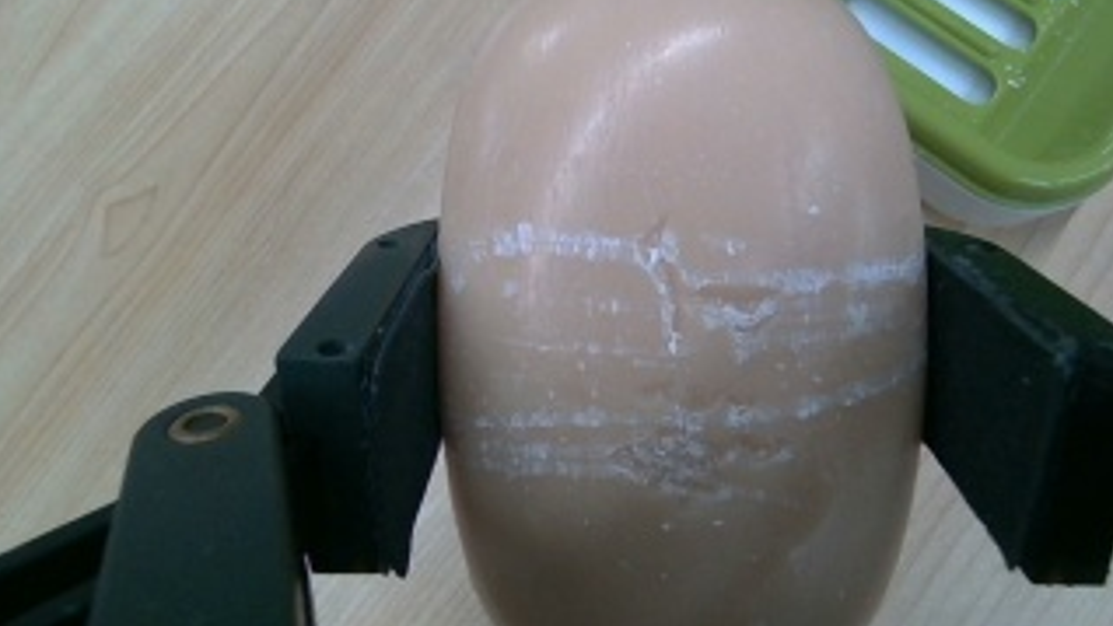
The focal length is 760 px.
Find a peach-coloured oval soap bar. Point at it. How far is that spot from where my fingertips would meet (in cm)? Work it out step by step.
Where the fingertips would meet: pixel (663, 316), depth ≈ 11.4 cm
Peach-coloured oval soap bar: pixel (684, 232), depth ≈ 7.5 cm
Ahead = object depth - fingertip depth = 7.5 - 11.4 = -3.9 cm
Right of the fingertips ≈ -0.1 cm
Down from the fingertips ≈ -1.1 cm
Total distance = √(ahead² + right² + down²) = √((-3.9)² + (-0.1)² + (-1.1)²) = 4.1 cm
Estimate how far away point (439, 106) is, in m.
0.197
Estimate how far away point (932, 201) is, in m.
0.174
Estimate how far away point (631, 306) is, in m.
0.075
